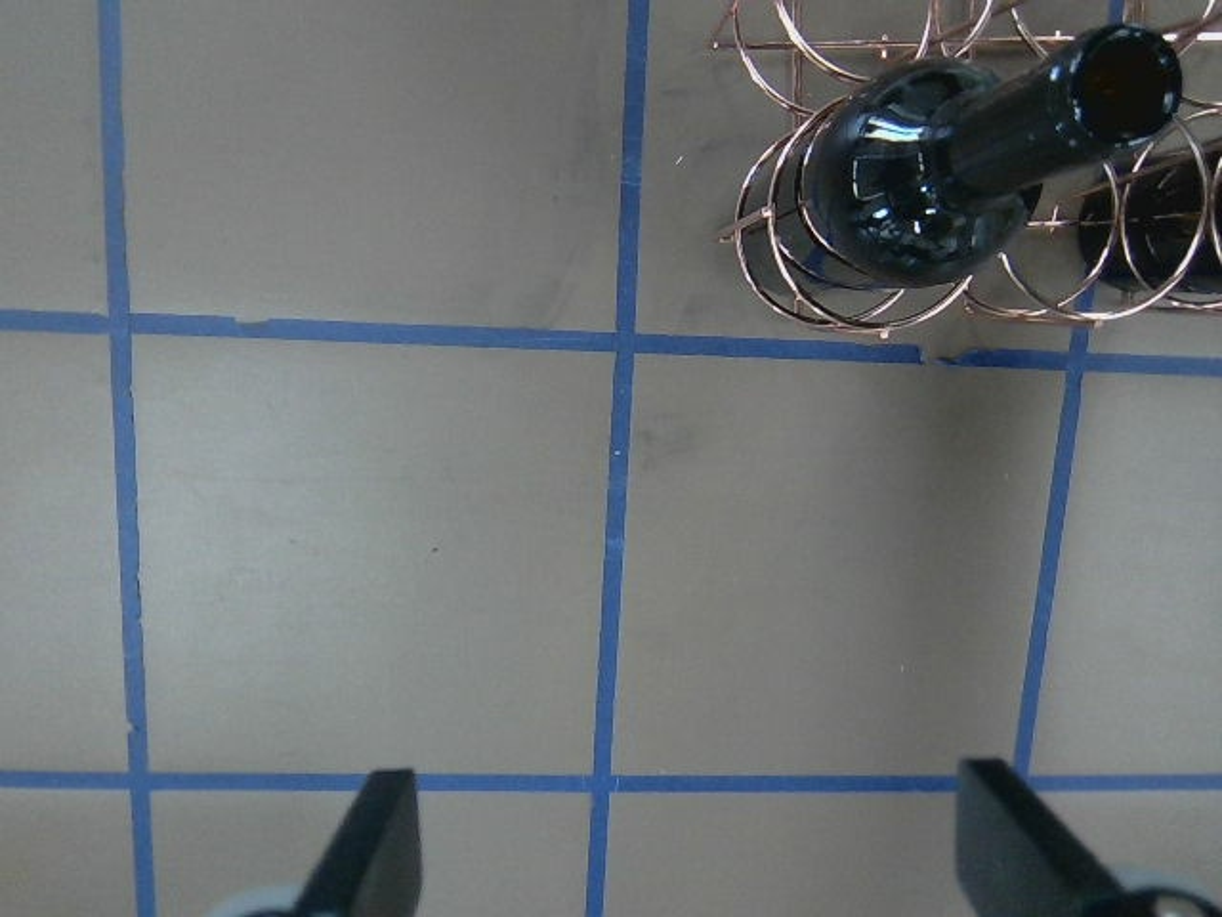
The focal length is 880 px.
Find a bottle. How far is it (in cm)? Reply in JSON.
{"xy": [919, 176], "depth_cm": 26.2}
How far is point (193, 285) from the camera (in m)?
0.42
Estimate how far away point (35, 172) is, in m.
0.41
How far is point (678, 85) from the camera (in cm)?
42.5
